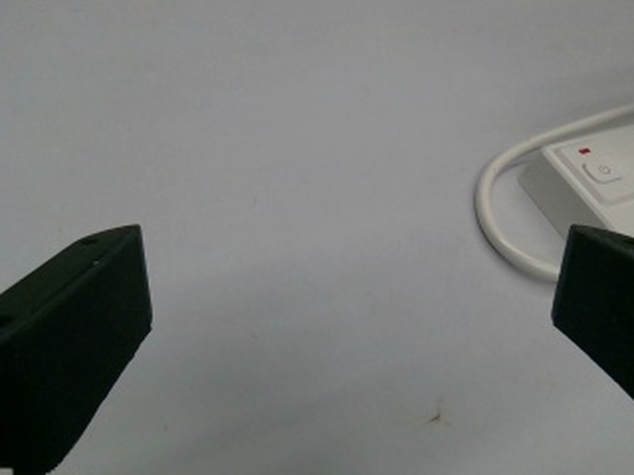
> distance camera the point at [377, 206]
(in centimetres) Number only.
21.2
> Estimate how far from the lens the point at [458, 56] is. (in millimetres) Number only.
291
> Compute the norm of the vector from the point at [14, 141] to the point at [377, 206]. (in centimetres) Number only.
18.1
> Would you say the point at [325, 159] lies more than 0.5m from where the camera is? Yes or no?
No
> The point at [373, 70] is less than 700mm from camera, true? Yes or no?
Yes
